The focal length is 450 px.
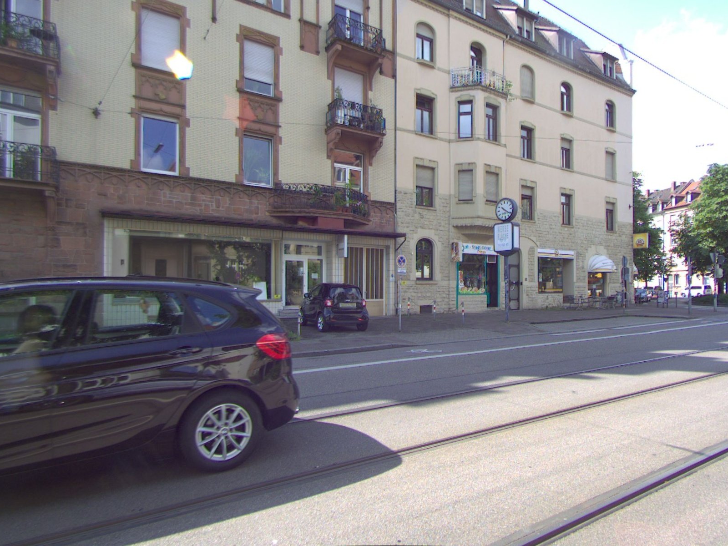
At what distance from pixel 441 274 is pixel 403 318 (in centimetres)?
542

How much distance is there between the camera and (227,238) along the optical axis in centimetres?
1892

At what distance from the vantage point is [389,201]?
823 inches

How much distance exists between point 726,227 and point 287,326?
5268 cm

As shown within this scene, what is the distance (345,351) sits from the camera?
10973mm

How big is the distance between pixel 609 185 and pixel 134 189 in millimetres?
29312

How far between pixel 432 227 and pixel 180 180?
11492 mm

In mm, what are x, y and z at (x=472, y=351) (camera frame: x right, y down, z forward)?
(2556, 1755, 10296)

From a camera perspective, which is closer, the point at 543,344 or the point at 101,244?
the point at 543,344

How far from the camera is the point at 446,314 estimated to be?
65.7 feet

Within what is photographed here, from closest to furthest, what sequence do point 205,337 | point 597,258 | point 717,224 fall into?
point 205,337 → point 597,258 → point 717,224

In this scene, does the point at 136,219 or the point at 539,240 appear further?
the point at 539,240

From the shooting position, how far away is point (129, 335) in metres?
4.79

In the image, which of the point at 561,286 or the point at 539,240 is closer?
the point at 539,240

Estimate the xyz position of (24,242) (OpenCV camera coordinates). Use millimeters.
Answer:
(-10182, -890, 14212)

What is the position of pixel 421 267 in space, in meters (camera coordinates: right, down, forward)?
(3.42, -0.31, 26.38)

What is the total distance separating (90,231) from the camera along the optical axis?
15024 mm

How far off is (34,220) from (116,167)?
9.16 ft

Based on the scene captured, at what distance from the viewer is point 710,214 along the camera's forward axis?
3975cm

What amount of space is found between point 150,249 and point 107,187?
228 cm

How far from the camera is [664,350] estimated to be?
9732mm

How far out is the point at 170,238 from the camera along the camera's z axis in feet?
63.4

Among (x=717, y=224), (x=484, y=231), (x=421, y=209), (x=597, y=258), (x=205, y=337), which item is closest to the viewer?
(x=205, y=337)
